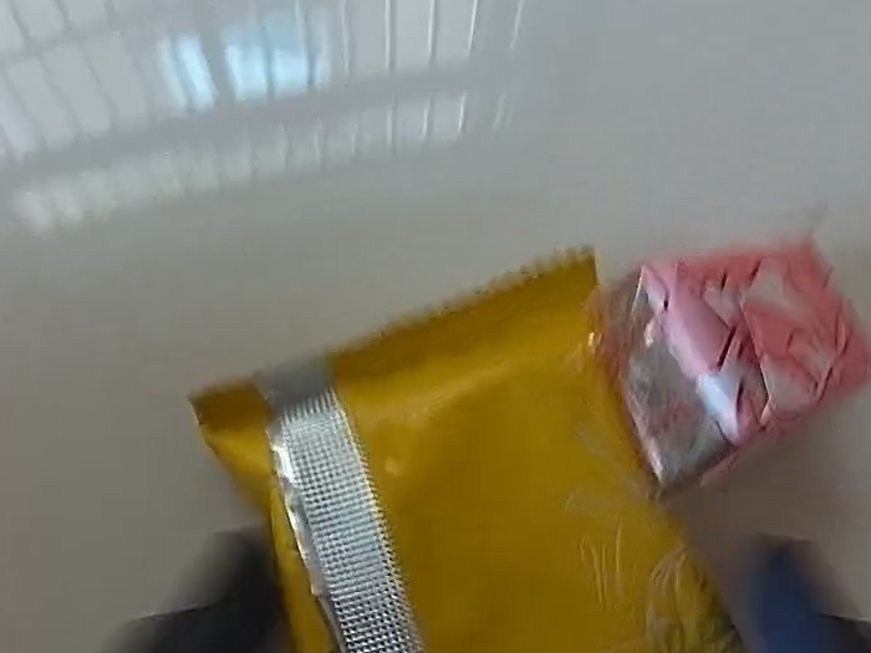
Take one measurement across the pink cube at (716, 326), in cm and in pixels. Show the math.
Actual size ≈ 2.7 cm
Edges: (677, 256), (773, 429)
Size in pixels = √((773 − 677)² + (429 − 256)²) = 198 px
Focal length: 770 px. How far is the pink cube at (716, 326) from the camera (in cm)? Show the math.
Depth = focal length × actual size / size in pixels = 770 × 2.7 / 198 = 10.5 cm
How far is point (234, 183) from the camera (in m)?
0.140
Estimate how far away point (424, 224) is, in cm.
14.1
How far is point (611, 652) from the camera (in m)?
0.097
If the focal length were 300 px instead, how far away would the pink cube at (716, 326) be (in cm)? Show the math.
Depth = focal length × actual size / size in pixels = 300 × 2.7 / 198 = 4.1 cm
